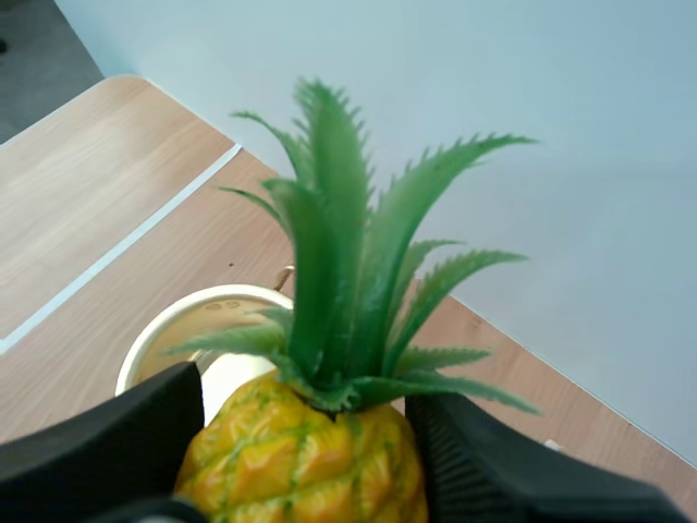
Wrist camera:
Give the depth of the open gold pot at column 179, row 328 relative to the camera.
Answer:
33.9 centimetres
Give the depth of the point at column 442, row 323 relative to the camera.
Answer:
41.3 centimetres
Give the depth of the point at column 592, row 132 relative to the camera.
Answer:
20.1 centimetres
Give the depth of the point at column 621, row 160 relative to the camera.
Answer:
20.2 centimetres
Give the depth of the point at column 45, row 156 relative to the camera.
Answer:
49.9 centimetres
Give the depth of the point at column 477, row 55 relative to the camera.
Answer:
21.1 centimetres
